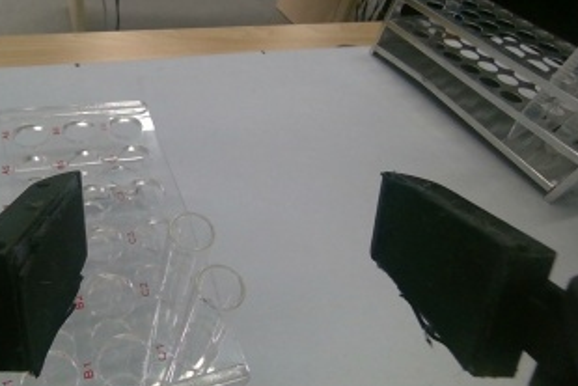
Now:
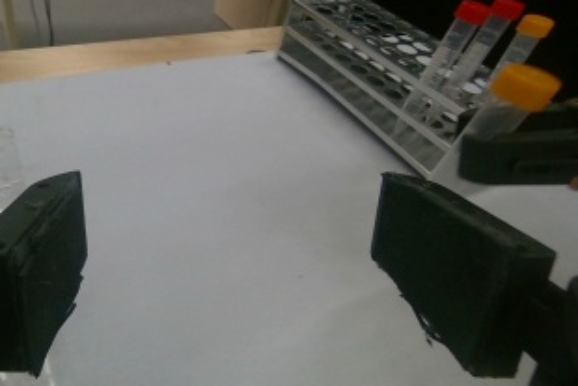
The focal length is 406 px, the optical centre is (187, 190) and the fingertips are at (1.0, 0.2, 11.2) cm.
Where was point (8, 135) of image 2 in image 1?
[141, 109]
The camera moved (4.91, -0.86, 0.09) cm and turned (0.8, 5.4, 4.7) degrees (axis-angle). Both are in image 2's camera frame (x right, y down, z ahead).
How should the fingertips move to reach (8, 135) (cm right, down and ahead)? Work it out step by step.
Same point in image 1: (141, 109)
Lens distortion: small
Corrected for the turn = (141, 109) rotated by (-0.8, -5.4, -4.7) degrees = (96, 119)
Disparity in x = 96 − 8 = 88 px
Pixels from centre = 96 − 187 = -91 px
Depth = (focal length × move right − pixels from centre × move ahead) ÷ disparity = (406 × 4.91 − (-91) × 0.09) ÷ 88 = (1993.46 − (-8.19)) ÷ 88 = 2001.65 ÷ 88 = 22.7 cm
Right of the camera = (x − centre x) × depth ÷ focal length = (8 − 187) × 22.7 ÷ 406 = -10.0 cm
Down from the camera = (y − centre y) × depth ÷ focal length = (135 − 190) × 22.7 ÷ 406 = -3.1 cm
From the fingertips = (right, down, depth) − fingertips = (-10.0, -3.1, 22.7) − (1.0, 0.2, 11.2) = (-11.0, -3.3, 11.5) cm
Between the fingers? no
